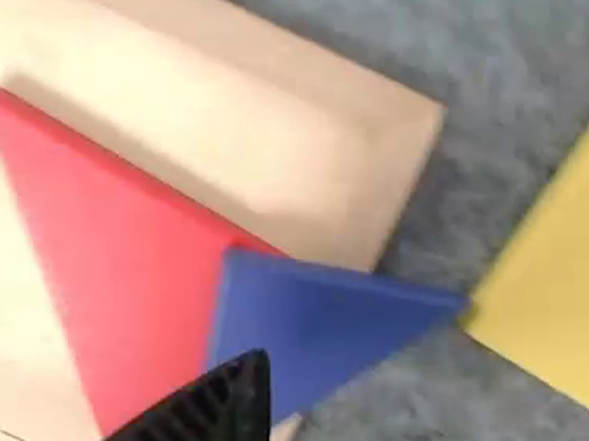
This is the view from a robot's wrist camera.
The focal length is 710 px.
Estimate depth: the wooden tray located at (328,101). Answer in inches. 6 in
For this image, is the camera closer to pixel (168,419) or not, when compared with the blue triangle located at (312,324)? yes
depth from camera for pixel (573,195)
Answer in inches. 6 in
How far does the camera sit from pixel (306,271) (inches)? 6 in
